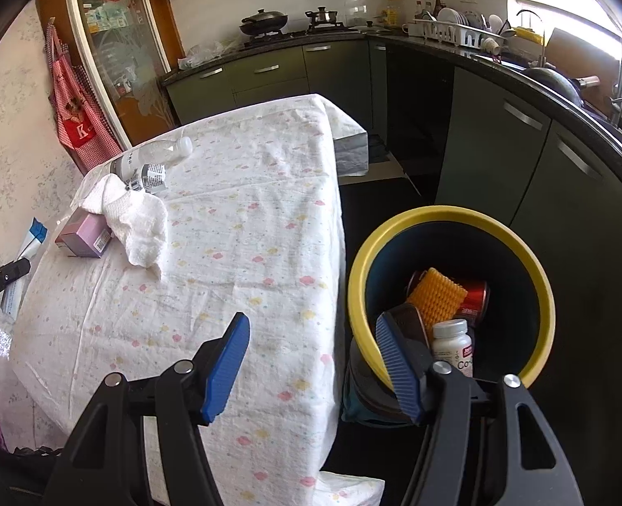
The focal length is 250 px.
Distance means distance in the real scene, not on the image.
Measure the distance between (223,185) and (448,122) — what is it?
805 millimetres

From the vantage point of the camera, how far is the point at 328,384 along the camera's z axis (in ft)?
0.49

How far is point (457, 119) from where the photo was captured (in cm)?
64.2

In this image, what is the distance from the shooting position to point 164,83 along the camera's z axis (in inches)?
44.04

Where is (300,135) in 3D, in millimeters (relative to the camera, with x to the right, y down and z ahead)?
(-16, -167, 335)

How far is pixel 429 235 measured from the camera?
0.29m

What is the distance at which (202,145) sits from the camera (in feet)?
1.27

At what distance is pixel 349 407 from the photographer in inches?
21.97

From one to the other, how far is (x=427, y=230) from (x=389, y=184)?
1106mm

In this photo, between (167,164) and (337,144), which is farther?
(337,144)

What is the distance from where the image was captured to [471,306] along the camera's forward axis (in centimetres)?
26.1

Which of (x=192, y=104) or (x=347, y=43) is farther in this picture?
(x=192, y=104)

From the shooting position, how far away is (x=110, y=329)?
186 mm

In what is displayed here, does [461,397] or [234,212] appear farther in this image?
[234,212]

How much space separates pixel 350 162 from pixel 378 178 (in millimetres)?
874

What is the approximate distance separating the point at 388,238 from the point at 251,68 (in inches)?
58.05

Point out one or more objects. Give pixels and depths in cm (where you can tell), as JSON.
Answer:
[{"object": "pill bottle", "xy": [453, 343], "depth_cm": 21.7}, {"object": "bin", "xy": [541, 290]}, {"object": "can", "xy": [478, 298], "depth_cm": 25.8}]

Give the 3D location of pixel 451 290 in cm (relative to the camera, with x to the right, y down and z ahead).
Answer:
(16.0, 4.2, 25.6)
